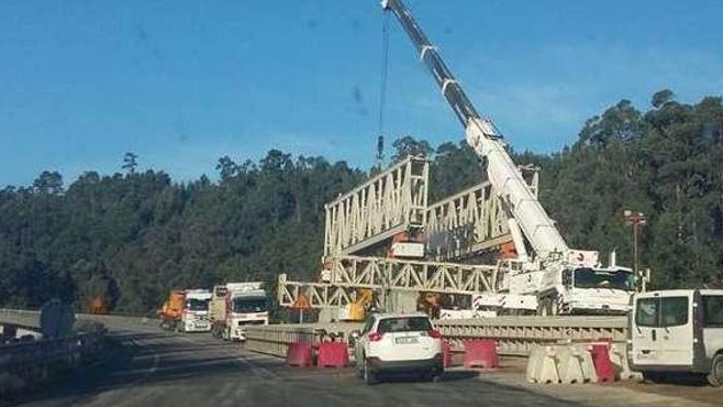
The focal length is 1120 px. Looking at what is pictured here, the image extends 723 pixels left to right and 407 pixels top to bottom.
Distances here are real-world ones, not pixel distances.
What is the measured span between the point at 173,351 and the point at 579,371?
31989 millimetres

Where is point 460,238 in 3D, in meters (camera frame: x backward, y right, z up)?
(-62.83, 5.61, -1.95)

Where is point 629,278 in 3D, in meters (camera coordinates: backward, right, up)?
(-36.30, 8.76, -2.47)

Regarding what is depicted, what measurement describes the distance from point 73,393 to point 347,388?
6.33m

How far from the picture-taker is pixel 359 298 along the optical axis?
6412 cm

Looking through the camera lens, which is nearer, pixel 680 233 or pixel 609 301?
pixel 609 301

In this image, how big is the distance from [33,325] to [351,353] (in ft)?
136

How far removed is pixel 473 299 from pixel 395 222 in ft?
48.5

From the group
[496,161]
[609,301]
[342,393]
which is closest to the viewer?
[342,393]

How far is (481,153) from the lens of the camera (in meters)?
54.1

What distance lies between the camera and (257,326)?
55.9m

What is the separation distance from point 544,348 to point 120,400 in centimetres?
957

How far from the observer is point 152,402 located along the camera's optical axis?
2217cm

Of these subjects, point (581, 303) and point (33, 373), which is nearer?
point (33, 373)

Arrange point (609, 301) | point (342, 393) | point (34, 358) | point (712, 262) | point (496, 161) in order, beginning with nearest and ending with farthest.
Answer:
point (342, 393) → point (34, 358) → point (609, 301) → point (496, 161) → point (712, 262)

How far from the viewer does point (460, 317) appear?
149ft

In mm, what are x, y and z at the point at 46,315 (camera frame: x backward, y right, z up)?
(-31791, -8843, -3134)

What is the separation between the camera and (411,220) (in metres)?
60.5

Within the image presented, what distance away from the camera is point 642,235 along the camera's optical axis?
7390 cm

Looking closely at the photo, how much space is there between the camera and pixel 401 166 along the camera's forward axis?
2393 inches

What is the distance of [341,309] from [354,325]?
64.4 ft

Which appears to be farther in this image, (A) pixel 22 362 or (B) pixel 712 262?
(B) pixel 712 262

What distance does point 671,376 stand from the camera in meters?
24.0
